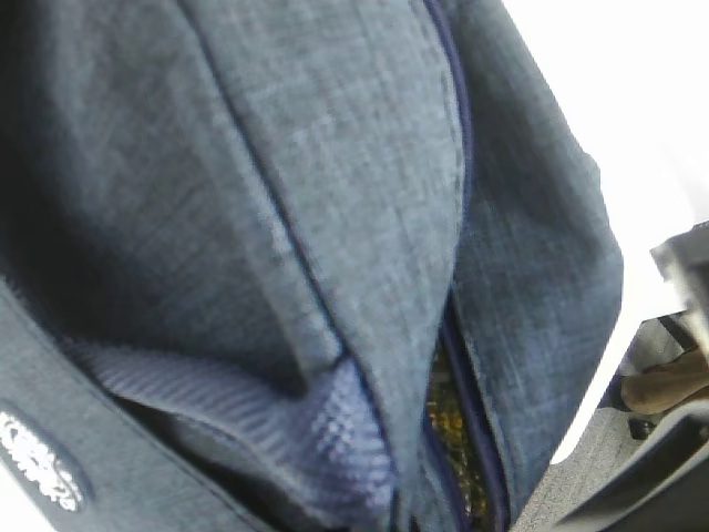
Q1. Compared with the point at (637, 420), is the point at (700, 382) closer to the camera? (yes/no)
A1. Yes

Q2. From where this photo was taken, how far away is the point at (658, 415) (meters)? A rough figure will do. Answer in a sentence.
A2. I'd estimate 1.16 m.

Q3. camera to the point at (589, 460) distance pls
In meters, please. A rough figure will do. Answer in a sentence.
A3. The point at (589, 460) sits about 1.16 m away.

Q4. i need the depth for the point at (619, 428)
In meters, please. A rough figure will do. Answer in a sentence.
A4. It's roughly 1.23 m from the lens.

